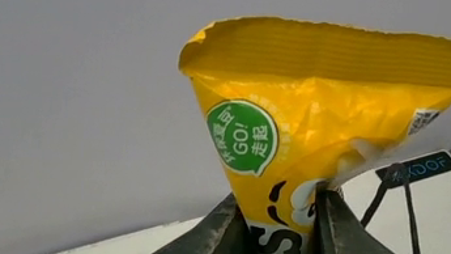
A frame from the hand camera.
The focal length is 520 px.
how far r the fingers from the yellow wrapper at <303, 102>
Use inches. A rough figure will do. Looks like 2 inches.
